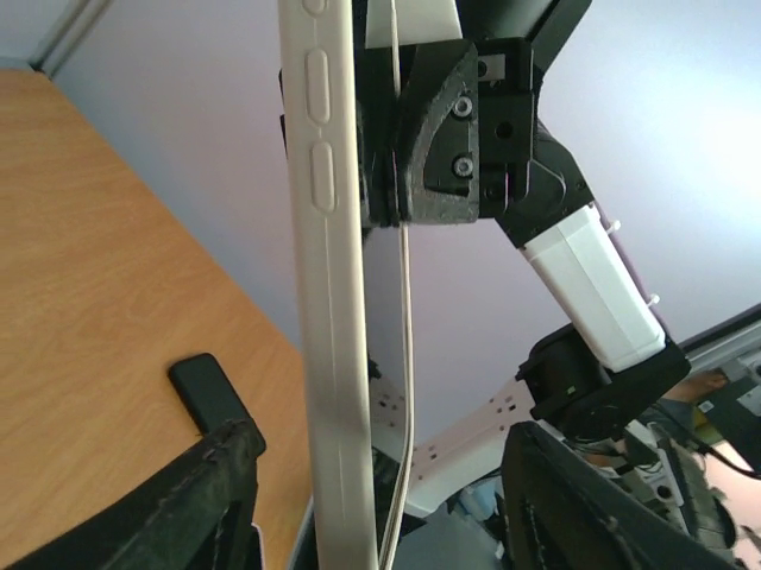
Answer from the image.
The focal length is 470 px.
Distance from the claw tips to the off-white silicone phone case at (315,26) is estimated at 0.078 m.
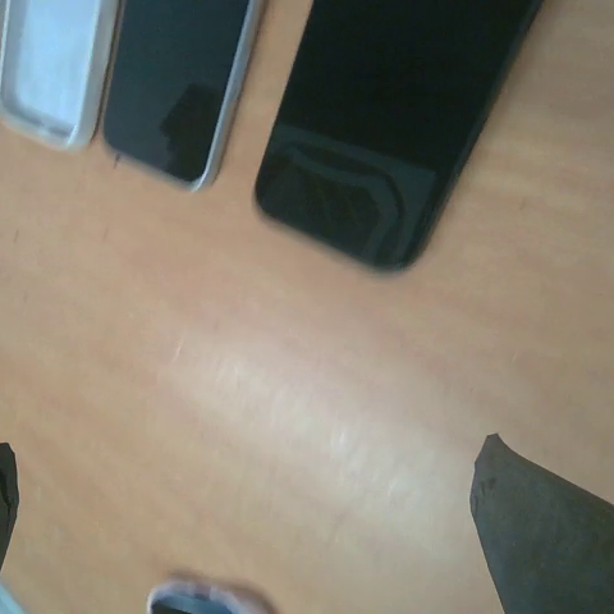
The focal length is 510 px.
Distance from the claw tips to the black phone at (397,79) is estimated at 0.138 m.
